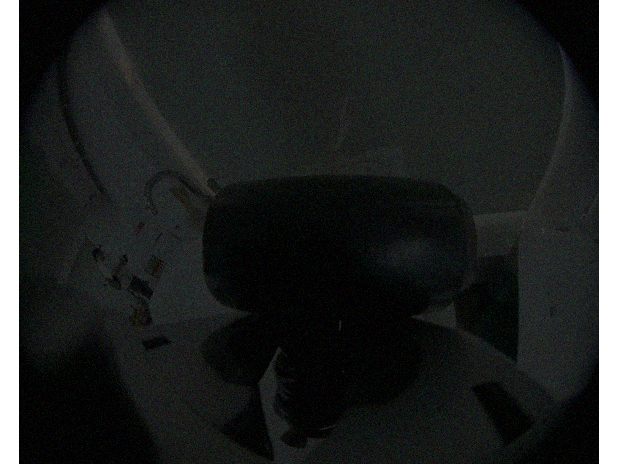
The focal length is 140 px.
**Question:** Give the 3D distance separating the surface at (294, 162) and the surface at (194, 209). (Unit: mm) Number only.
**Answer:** 414

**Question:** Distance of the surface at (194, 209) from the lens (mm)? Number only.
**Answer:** 420

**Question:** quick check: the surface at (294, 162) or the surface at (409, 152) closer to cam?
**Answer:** surface at (409, 152)

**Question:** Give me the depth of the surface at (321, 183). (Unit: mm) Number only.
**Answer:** 64

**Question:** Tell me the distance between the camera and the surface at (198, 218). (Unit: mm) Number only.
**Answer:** 434

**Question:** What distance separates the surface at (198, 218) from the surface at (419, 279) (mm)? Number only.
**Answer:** 619

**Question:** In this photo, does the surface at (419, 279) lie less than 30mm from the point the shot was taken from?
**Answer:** No.

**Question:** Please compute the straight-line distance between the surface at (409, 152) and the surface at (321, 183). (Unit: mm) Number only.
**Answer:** 419

